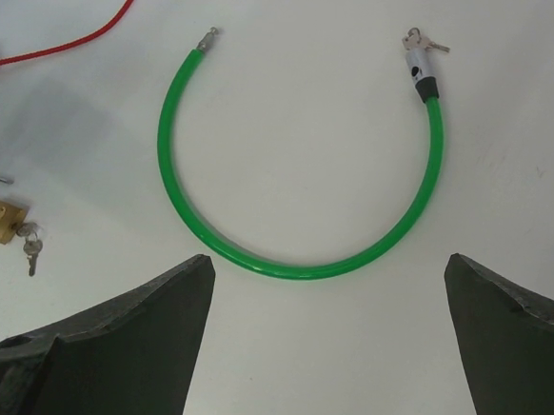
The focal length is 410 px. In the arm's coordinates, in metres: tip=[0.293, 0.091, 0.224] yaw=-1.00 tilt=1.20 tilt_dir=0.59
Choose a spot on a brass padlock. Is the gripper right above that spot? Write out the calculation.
Brass padlock: at (3, 216)
Spot straight below the gripper: (344, 312)
Gap right in the image ≈ -0.322 m
Gap up in the image ≈ 0.088 m
Image right, in the arm's axes = (cos(yaw), sin(yaw)) = (cos(-1.00), sin(-1.00)) = (0.540, -0.841)
Image up, in the arm's axes = (-sin(yaw), cos(yaw)) = (0.841, 0.540)
Move = gap right * image right + gap up * image up = -0.322 * (0.540, -0.841) + 0.088 * (0.841, 0.540) = (-0.100, 0.318) m
Goal = tip + move = (0.293, 0.091) + (-0.100, 0.318) = (0.193, 0.409) m
Length of the move = sqrt((-0.100)^2 + 0.318^2) = 0.333 m
Lined up (within 0.02 m)? 0.333 >= 0.02, so no
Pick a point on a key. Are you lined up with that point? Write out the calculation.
Key: at (31, 247)
Spot straight below the gripper: (344, 312)
Gap right in the image ≈ -0.296 m
Gap up in the image ≈ 0.059 m
Image right, in the arm's axes = (cos(yaw), sin(yaw)) = (cos(-1.00), sin(-1.00)) = (0.540, -0.841)
Image up, in the arm's axes = (-sin(yaw), cos(yaw)) = (0.841, 0.540)
Move = gap right * image right + gap up * image up = -0.296 * (0.540, -0.841) + 0.059 * (0.841, 0.540) = (-0.110, 0.281) m
Goal = tip + move = (0.293, 0.091) + (-0.110, 0.281) = (0.183, 0.372) m
Length of the move = sqrt((-0.110)^2 + 0.281^2) = 0.302 m
Lined up (within 0.02 m)? 0.302 >= 0.02, so no
